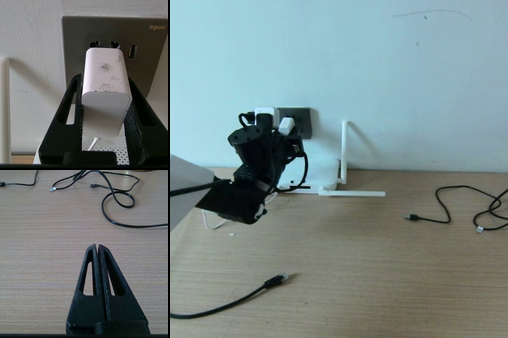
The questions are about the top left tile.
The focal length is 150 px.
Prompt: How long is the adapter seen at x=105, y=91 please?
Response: Approximately 7.1 centimeters.

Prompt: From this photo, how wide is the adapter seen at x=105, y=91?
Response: The adapter seen at x=105, y=91: about 3.0 centimeters.

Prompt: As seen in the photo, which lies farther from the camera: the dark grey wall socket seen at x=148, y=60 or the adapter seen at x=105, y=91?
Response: The dark grey wall socket.

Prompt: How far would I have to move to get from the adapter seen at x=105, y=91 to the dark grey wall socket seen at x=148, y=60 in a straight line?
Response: Approximately 7.2 centimeters.

